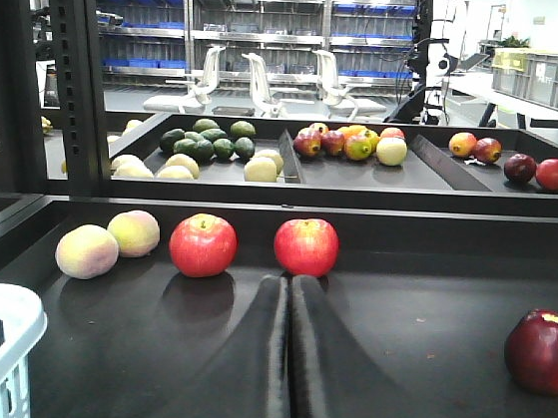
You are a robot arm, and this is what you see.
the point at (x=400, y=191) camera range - 0.940 metres.
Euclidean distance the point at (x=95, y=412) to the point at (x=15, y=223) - 0.372 metres.
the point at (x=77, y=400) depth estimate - 0.509 metres.
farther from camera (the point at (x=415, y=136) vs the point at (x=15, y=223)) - The point at (x=415, y=136).
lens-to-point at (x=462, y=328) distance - 0.643 metres.
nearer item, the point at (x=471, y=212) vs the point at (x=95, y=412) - The point at (x=95, y=412).
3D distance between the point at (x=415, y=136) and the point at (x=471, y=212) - 0.689 metres.
